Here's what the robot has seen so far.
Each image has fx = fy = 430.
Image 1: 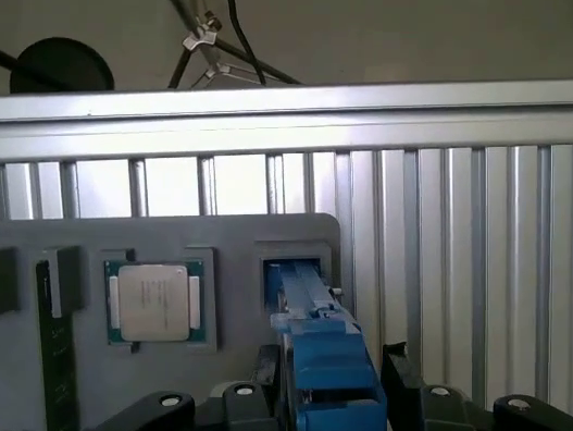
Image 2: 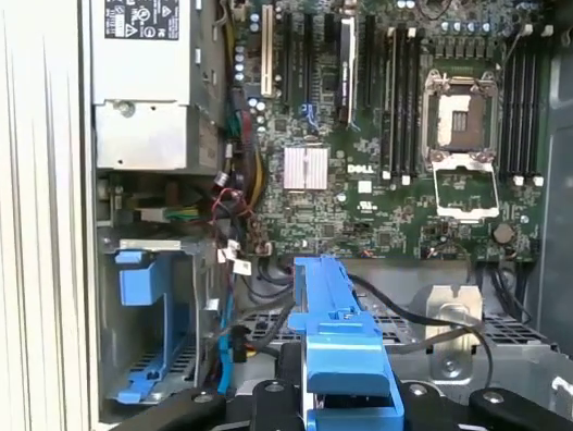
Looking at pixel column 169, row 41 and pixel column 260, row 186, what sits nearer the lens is pixel column 169, row 41.
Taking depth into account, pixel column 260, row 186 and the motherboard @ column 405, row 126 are 17.0 cm apart.
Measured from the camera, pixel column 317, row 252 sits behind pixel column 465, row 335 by 9.7 cm.
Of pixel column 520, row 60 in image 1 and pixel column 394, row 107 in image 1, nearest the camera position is pixel column 394, row 107 in image 1.
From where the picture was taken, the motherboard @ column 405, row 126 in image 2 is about 44.5 cm away.
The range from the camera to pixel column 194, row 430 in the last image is 9.7 cm.
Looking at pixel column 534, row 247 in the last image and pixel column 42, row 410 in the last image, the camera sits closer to pixel column 42, row 410 in the last image.
